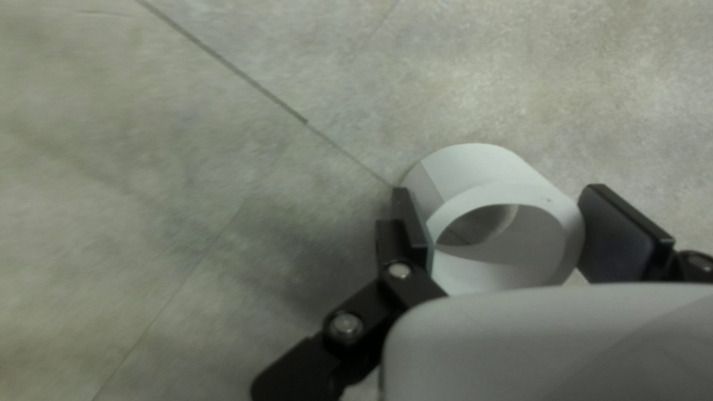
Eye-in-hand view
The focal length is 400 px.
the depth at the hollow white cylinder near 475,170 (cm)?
Maybe 15 cm.

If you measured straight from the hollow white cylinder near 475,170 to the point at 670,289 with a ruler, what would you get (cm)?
Best guess: 8 cm.

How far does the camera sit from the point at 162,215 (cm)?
Looks like 19 cm.

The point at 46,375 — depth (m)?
About 0.23 m.

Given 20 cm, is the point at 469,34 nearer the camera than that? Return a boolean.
True

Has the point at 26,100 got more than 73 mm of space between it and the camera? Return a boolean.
True

